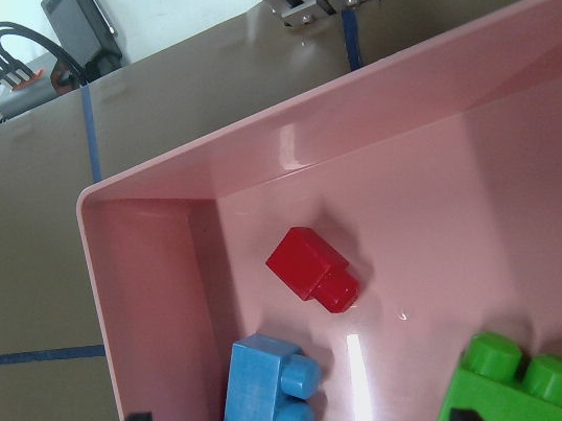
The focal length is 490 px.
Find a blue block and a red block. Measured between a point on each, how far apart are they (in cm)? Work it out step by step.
Blue block: at (268, 408), depth ≈ 32.5 cm
Red block: at (311, 265), depth ≈ 30.4 cm
Offset in the image plane ≈ 10.0 cm
Depth offset = 32.5 - 30.4 = 2.1 cm
Total distance = √(offset in the image plane² + depth offset²) = √(10.0² + 2.1²) = 10.2 cm
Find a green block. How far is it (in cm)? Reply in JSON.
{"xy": [512, 398], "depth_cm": 25.6}
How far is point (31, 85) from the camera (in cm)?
53.3
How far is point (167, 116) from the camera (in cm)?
39.6
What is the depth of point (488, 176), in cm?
28.4
